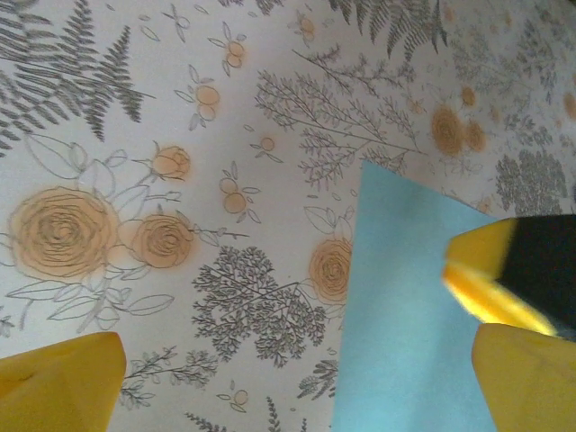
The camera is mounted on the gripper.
What's the lateral misalignment of the blue paper sheet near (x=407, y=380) relative to the jaws? In centimetres, please. -> right 7.9 cm
What's the range from the camera to the blue paper sheet? In centimetres, please. -> 24.3 cm
